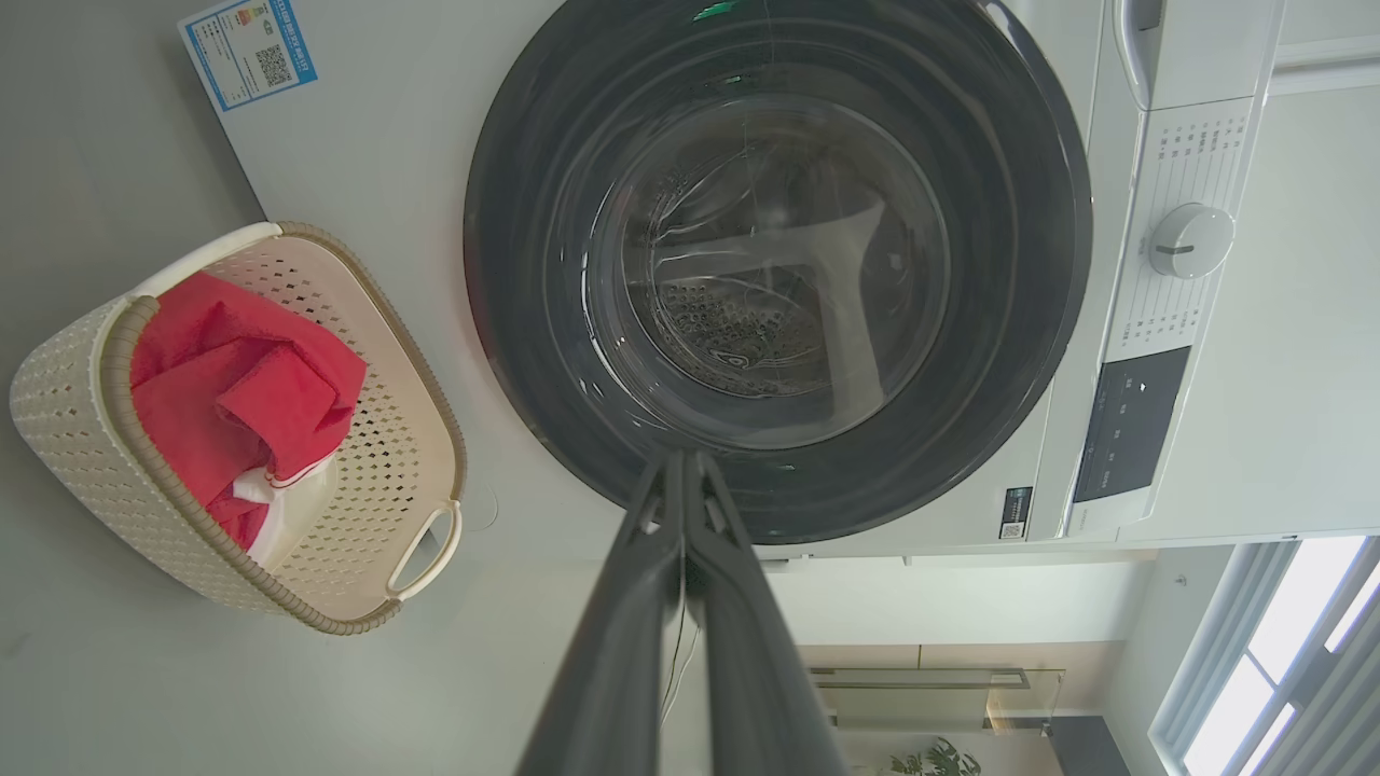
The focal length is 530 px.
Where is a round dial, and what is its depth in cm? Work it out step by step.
Pixel: (1190, 238)
Endpoints: (1182, 278), (1199, 202)
Apparent size = sqrt((1199 - 1182)**2 + (278 - 202)**2) = 78 px
Real size ~ 5.1 cm
Distance from the camera = focal length * real size / apparent size = 530 * 5.1 / 78 = 34.7 cm
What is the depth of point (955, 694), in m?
3.719
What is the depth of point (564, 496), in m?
0.557
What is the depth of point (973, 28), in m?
0.311
